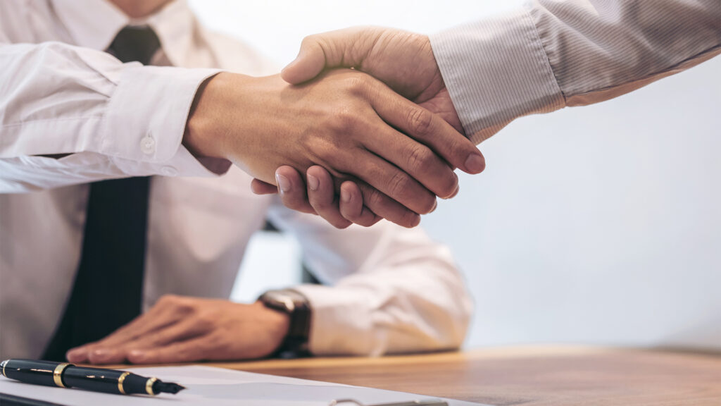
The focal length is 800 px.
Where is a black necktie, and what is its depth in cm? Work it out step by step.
Location: (109, 240)
Opposite edges: (89, 342), (146, 29)
Size in the image = sqrt((146 - 89)^2 + (342 - 29)^2) = 318 px
Real size ≈ 35.4 cm
Depth = focal length * real size / size in the image = 800 * 35.4 / 318 = 89.1 cm
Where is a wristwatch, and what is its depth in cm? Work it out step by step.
Location: (296, 318)
Opposite edges: (282, 289), (301, 356)
Size in the image = sqrt((301 - 282)^2 + (356 - 289)^2) = 70 px
Real size ≈ 7.4 cm
Depth = focal length * real size / size in the image = 800 * 7.4 / 70 = 84.6 cm
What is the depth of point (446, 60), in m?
0.689
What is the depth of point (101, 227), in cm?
88.9
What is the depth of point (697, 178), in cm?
107.2
